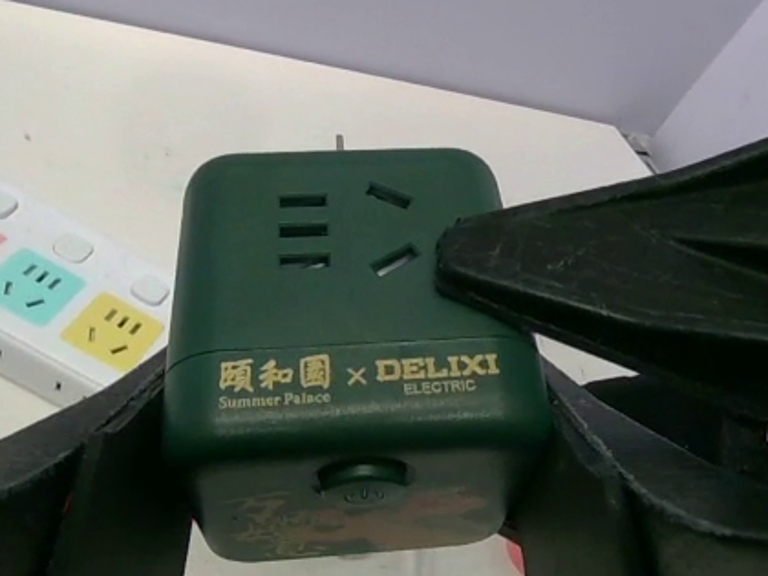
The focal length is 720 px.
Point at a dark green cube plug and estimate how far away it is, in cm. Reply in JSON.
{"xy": [355, 414], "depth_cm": 9.8}
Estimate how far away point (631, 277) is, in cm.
10.5
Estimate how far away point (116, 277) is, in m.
0.343
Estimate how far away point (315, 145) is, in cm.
54.1
